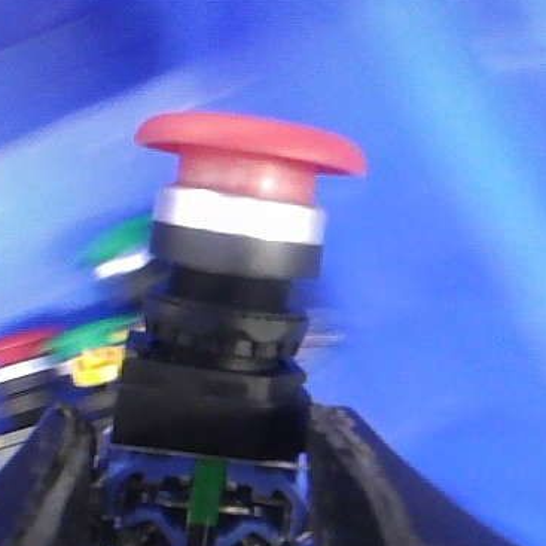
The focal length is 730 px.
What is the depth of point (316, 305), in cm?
30.7
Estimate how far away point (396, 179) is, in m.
0.216
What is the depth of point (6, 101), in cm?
35.5
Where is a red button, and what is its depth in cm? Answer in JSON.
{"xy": [232, 153], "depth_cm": 10.9}
